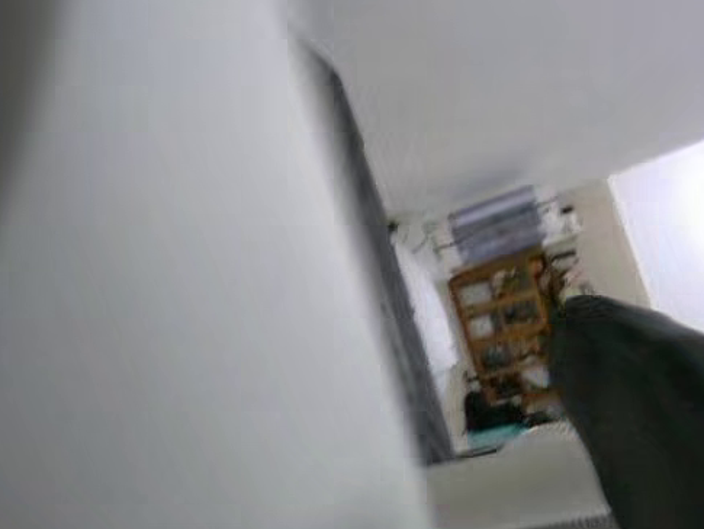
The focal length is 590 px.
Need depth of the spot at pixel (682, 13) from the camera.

About 893 millimetres.

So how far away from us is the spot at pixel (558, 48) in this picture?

About 878 millimetres.

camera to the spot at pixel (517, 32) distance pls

About 836 millimetres.

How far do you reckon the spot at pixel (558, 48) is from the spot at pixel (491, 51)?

About 111 millimetres.

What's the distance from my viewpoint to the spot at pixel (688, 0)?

About 874 millimetres.

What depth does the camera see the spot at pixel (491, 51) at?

About 848 millimetres.

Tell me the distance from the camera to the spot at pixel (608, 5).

About 844 millimetres.

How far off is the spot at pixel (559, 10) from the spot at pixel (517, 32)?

About 63 millimetres.

